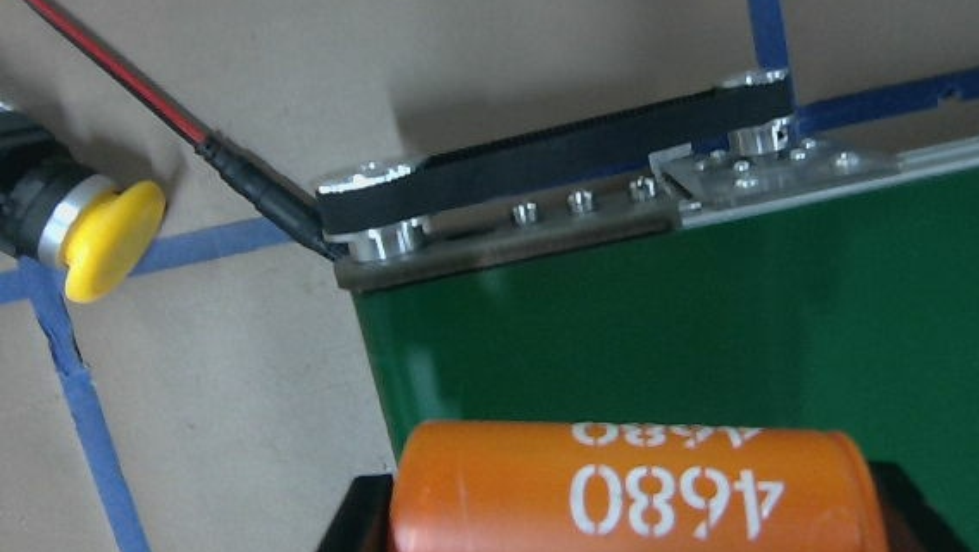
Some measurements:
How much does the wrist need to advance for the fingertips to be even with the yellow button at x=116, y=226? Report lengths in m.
0.063 m

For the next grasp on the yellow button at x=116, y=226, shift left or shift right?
left

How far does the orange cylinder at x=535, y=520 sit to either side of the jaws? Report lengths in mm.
16 mm left

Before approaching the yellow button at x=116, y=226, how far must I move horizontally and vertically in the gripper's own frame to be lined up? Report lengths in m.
0.133 m left, 0.045 m up

